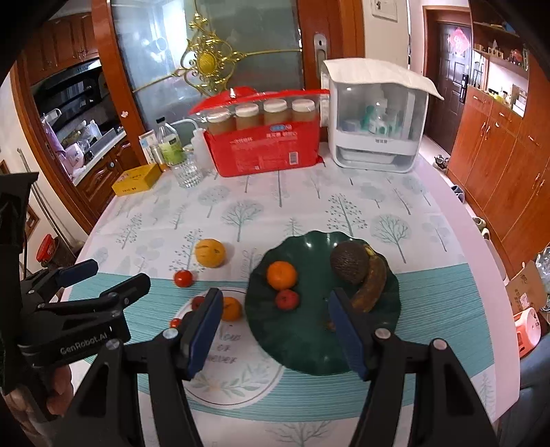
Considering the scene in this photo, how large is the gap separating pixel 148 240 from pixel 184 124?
0.391m

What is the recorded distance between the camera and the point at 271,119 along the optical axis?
1.438ft

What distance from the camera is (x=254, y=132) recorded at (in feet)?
1.481

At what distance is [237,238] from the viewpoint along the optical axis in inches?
16.56

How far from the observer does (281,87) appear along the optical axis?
549 mm

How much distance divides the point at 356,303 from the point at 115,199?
0.815 metres

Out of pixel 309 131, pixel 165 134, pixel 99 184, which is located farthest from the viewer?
pixel 99 184

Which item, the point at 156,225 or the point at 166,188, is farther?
the point at 166,188

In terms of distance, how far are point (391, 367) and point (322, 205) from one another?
16.53 inches

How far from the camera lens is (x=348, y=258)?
299 mm

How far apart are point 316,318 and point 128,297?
25.3cm

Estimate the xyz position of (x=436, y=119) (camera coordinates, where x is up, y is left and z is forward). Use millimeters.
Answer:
(1637, -2252, 1941)

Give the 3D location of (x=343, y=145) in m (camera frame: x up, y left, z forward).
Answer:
(0.228, -0.170, 0.473)

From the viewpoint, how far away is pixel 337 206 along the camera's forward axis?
447mm

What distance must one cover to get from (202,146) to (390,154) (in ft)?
1.772

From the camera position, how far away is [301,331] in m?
0.284

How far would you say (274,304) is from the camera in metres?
0.313

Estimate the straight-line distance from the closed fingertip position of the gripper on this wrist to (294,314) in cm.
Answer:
19.3

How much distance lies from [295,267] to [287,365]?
164 mm

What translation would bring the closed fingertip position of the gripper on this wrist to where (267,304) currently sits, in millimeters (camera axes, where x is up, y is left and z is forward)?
(-67, 14, 182)

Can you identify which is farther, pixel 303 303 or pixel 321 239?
pixel 321 239

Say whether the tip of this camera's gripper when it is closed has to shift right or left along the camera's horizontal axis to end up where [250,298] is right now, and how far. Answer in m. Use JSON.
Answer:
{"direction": "left", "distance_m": 0.040}

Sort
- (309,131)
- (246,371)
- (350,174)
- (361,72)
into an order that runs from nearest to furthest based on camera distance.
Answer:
(246,371) → (361,72) → (309,131) → (350,174)

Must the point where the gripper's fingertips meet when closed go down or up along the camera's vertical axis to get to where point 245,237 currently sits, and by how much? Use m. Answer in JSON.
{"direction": "up", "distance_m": 0.035}

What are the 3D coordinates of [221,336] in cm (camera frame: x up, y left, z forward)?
(-15.7, 8.5, 29.5)

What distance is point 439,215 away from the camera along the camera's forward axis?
39.7cm
